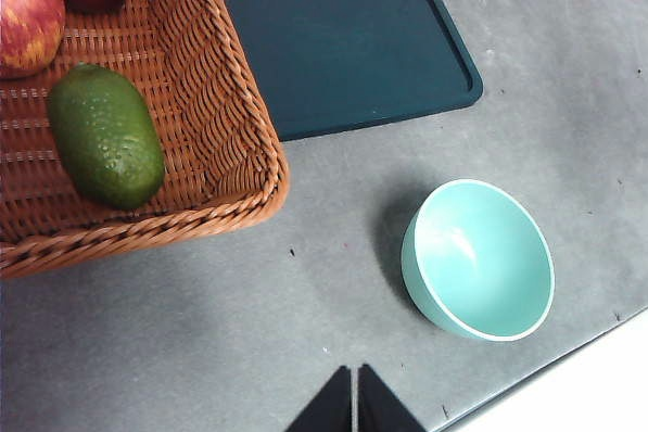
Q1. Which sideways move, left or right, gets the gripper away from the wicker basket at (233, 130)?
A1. right

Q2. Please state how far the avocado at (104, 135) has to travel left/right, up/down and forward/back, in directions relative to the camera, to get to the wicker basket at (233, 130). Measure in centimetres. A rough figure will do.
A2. right 5 centimetres, up 2 centimetres, forward 5 centimetres

